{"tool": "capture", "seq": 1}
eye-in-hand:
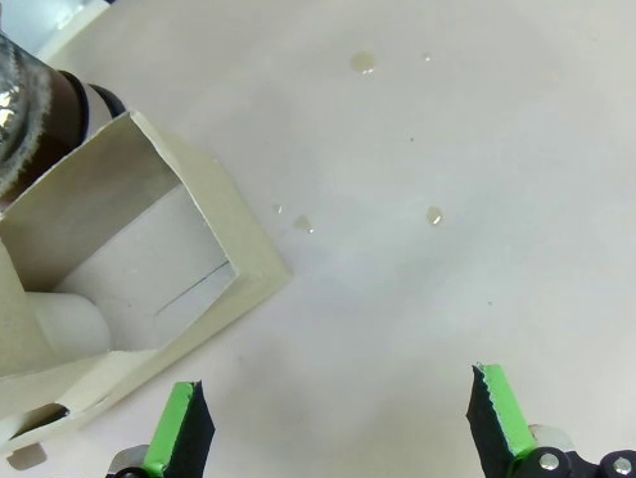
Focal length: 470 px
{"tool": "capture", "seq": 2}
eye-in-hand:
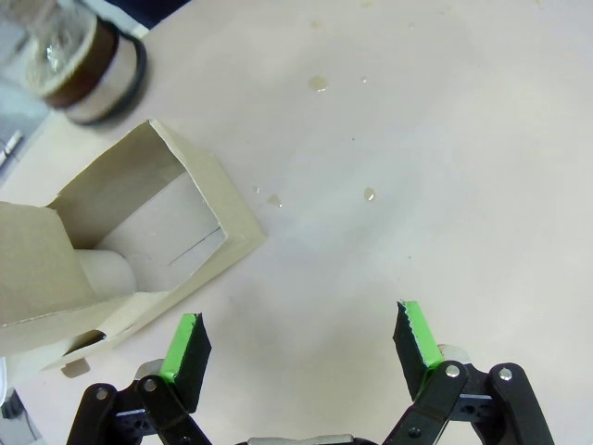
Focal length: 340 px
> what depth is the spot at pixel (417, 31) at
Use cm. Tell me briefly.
23.8 cm.
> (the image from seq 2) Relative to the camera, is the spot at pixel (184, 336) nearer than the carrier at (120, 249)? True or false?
True.
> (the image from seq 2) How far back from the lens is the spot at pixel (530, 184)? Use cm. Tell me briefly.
21.8 cm from the camera.
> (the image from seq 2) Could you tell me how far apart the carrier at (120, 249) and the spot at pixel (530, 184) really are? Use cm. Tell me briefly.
Approximately 34.3 cm.
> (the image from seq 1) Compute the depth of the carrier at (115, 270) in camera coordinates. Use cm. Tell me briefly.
The carrier at (115, 270) sits about 26.5 cm away.
